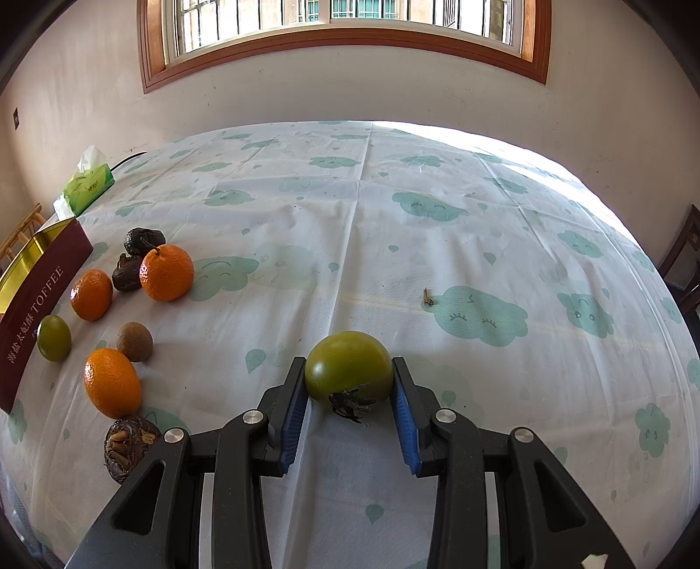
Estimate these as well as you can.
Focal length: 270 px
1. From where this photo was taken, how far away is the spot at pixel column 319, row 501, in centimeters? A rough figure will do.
about 9 centimeters
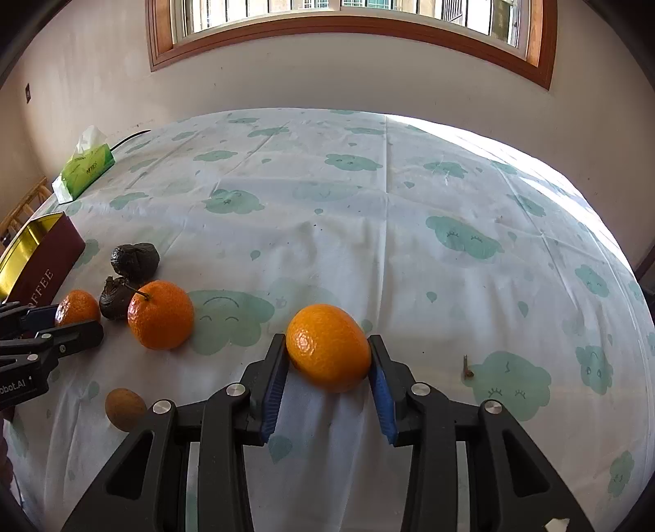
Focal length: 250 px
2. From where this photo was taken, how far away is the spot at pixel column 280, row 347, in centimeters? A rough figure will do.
about 11 centimeters
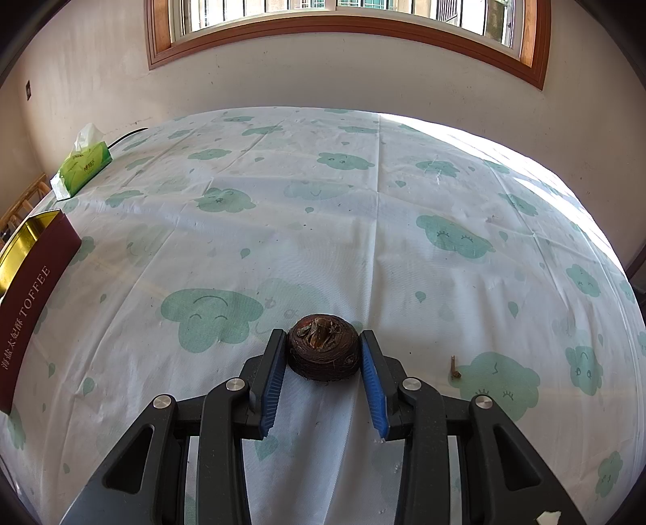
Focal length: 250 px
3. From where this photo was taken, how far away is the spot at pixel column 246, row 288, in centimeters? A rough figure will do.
about 15 centimeters
